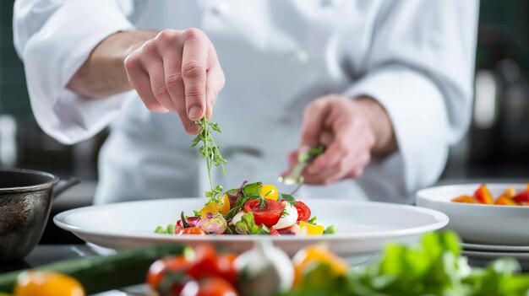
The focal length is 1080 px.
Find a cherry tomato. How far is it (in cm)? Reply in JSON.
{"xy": [264, 212], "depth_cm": 91.0}
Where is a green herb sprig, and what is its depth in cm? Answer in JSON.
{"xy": [209, 154], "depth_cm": 96.6}
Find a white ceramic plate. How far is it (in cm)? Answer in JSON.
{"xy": [340, 215], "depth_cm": 104.8}
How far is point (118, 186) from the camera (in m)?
1.531
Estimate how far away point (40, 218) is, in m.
0.926
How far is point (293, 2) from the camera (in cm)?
145.0
